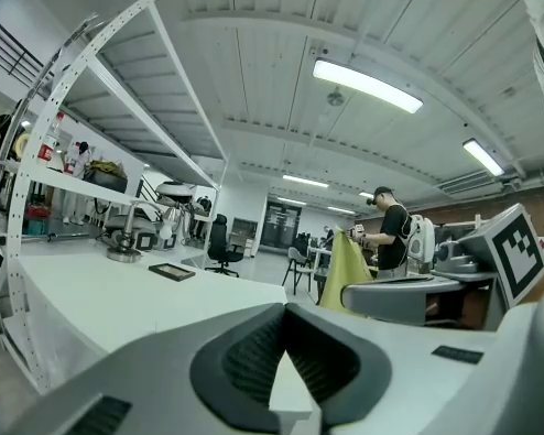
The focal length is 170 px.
(1) how much farther is the spot at (267,183) compared to the spot at (222,138)
Options: 1.43 m | 2.97 m
Solution: 1.43 m
(2) The spot at (260,198) vs the spot at (326,113), which is nearer the lens?
Options: the spot at (260,198) | the spot at (326,113)
Solution: the spot at (326,113)
(3) Where along the depth axis is the spot at (378,219), counting from the camera?
Options: 4.60 m | 18.70 m | 37.68 m | 9.28 m
Solution: 4.60 m
(4) depth from camera for the spot at (141,193)
Options: 1.65 m | 3.63 m
Solution: 3.63 m
(5) What distance separates the spot at (171,167) from the camera?
Options: 1.47 m | 0.71 m
Solution: 1.47 m
(6) Tell me how far it is between the spot at (222,138) and the spot at (326,113).
Options: 3.45 m | 2.08 m
Solution: 2.08 m
